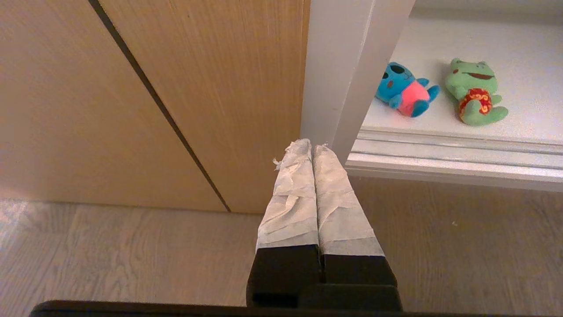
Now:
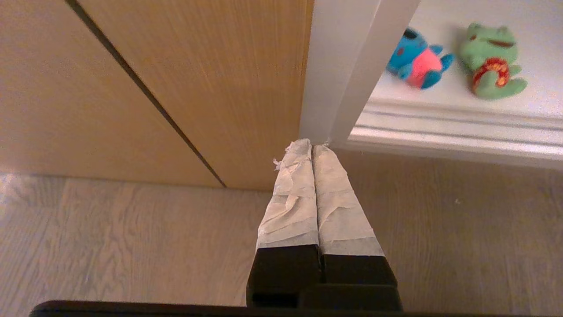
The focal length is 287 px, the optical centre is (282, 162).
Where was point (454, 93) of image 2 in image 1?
[442, 121]
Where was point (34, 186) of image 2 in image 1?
[46, 213]
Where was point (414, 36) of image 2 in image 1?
[401, 71]
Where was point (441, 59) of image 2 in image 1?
[428, 90]
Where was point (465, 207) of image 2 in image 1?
[462, 228]
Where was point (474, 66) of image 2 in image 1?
[459, 96]
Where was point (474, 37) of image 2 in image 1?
[456, 70]
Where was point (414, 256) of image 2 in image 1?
[415, 277]
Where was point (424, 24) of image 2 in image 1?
[410, 61]
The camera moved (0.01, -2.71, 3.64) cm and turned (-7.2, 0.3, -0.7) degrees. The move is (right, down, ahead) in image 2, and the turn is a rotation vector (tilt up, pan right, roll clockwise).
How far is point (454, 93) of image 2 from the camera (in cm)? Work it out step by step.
Match in image 1: (442, 121)
Lens distortion: small
With the camera's turn undone = (442, 121) rotated by (7.2, -0.3, 0.7) degrees = (445, 86)
Parallax in x = 445 − 454 = -9 px, too small to triangulate
Depth by eye ≈ 67.1 cm
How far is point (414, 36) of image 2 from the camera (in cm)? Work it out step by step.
Match in image 1: (401, 71)
Lens distortion: small
With the camera's turn undone = (401, 71) rotated by (7.2, -0.3, 0.7) degrees = (406, 31)
Parallax in x = 406 − 414 = -8 px, too small to triangulate
Depth by eye ≈ 63.2 cm
